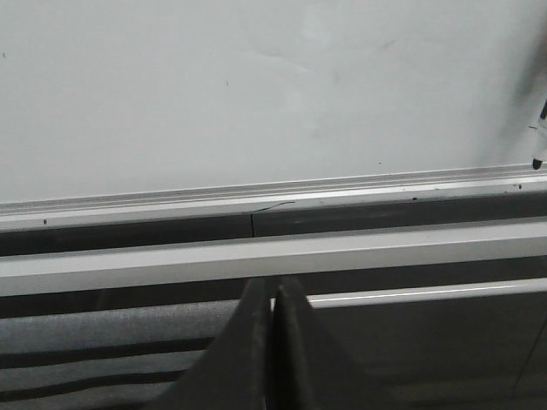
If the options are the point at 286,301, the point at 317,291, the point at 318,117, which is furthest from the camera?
the point at 317,291

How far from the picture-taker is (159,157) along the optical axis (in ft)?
0.820

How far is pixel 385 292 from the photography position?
1.109 ft

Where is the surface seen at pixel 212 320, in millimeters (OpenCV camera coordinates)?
(-48, 91, 343)

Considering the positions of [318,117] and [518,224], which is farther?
[518,224]

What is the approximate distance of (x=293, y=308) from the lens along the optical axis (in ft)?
0.310

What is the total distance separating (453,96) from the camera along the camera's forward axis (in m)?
0.233

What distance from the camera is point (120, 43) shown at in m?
0.209

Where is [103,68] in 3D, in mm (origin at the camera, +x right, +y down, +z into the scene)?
(-86, -69, 216)

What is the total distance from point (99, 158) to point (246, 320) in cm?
19.3

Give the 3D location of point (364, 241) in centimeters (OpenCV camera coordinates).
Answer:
(6.3, 2.5, 29.9)

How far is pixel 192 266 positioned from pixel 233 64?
0.145 meters

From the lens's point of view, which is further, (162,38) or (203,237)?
(203,237)

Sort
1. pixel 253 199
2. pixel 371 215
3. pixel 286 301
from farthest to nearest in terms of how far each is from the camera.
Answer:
1. pixel 371 215
2. pixel 253 199
3. pixel 286 301

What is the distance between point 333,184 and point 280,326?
7.21 inches

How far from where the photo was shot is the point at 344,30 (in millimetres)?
210

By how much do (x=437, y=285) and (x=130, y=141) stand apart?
248 mm

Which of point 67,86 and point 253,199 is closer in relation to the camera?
point 67,86

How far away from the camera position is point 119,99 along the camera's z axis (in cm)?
22.7

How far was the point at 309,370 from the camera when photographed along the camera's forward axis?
0.240 ft

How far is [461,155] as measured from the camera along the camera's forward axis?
257mm

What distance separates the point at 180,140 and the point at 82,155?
2.26 inches
